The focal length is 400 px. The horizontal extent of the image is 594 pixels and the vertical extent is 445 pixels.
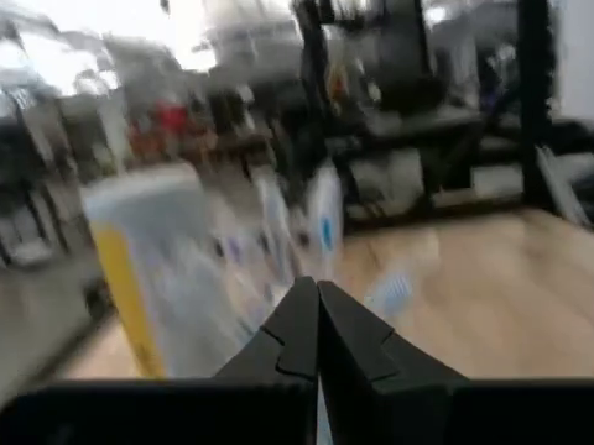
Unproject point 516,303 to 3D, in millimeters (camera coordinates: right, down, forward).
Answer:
(216, 80, 403)

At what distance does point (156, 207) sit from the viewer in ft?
1.127

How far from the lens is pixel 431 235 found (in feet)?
1.939

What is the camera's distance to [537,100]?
2.233ft

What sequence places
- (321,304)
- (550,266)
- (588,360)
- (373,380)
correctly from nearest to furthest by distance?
(373,380) → (321,304) → (588,360) → (550,266)

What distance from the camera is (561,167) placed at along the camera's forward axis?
65.8cm

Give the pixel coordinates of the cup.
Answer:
(157,272)

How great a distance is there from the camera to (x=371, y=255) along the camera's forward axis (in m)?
0.563

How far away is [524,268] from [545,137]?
1.156 ft

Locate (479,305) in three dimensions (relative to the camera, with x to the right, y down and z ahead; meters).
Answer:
(0.183, 0.084, 0.411)

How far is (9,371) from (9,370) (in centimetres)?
1.5

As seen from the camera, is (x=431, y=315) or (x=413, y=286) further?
(x=413, y=286)

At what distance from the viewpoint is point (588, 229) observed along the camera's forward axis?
0.523 meters

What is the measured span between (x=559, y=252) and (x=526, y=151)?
29.2 cm

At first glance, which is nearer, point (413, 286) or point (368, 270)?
point (413, 286)

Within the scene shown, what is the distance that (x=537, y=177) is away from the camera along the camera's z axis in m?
0.708

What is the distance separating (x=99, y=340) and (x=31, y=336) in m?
2.234

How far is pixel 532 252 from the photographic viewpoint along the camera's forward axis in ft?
1.617
